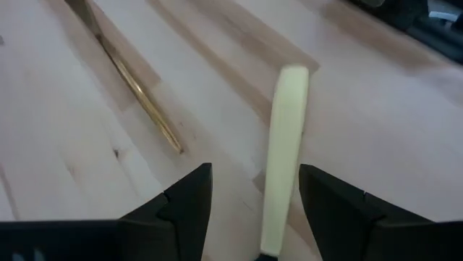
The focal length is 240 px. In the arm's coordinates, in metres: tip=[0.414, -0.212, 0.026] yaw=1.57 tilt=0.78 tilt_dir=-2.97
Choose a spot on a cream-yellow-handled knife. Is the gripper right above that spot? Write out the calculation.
Cream-yellow-handled knife: at (290, 98)
Where the gripper would land: (259, 184)
Offset right in the image ~ 0.021 m
Offset up in the image ~ 0.046 m
Image right, in the arm's axes = (cos(yaw), sin(yaw)) = (cos(1.57), sin(1.57)) = (0.001, 1.000)
Image up, in the arm's axes = (-sin(yaw), cos(yaw)) = (-1.000, 0.001)
Move = offset right * image right + offset up * image up = 0.021 * (0.001, 1.000) + 0.046 * (-1.000, 0.001) = (-0.046, 0.021) m
Target = tip + move = (0.414, -0.212) + (-0.046, 0.021) = (0.368, -0.191) m
Length of the move = sqrt((-0.046)**2 + 0.021**2) = 0.051 m
Lined up (within 0.02 m)? 0.051 >= 0.02, so no
